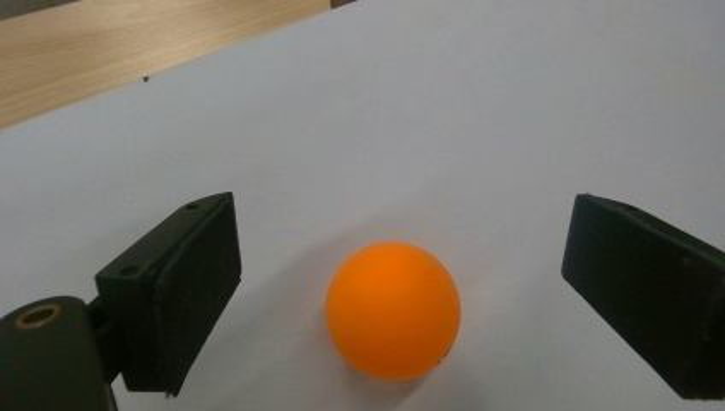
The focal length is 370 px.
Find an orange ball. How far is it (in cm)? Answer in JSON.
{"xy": [394, 303], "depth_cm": 9.9}
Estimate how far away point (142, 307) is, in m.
0.061
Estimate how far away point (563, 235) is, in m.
0.159
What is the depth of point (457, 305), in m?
0.107
